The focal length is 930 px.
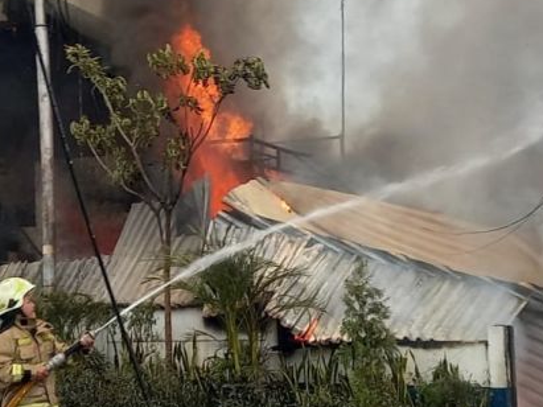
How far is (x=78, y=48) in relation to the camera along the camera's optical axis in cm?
915

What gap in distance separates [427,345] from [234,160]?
277 inches

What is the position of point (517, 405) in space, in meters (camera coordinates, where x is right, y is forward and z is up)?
(2.09, 8.11, -1.72)

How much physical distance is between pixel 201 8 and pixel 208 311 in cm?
779

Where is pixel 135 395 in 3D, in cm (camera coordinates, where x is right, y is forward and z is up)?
(-121, 822, -171)

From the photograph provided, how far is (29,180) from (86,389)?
8.19 m

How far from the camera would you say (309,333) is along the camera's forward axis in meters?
8.64

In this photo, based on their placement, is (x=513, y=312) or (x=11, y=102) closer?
(x=513, y=312)

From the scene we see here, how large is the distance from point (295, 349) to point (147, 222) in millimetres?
4212

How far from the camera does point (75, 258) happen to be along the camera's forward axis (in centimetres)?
1340

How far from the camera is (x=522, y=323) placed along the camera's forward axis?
8.85 m

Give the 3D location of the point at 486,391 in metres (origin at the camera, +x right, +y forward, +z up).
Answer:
(1.68, 7.42, -1.47)

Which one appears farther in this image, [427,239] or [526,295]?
[427,239]

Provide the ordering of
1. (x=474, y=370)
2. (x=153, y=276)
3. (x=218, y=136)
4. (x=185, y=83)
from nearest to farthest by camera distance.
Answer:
(x=474, y=370), (x=153, y=276), (x=185, y=83), (x=218, y=136)

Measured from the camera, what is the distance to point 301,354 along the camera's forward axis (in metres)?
8.61

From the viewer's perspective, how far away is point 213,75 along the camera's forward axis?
8962 mm

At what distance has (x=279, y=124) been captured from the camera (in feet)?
55.5

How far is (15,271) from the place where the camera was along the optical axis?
1233 cm

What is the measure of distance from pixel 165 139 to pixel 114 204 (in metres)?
5.25

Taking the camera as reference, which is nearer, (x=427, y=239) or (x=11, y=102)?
(x=427, y=239)

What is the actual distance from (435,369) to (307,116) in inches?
396

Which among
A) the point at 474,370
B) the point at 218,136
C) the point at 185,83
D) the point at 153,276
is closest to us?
the point at 474,370

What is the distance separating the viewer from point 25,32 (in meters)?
15.8
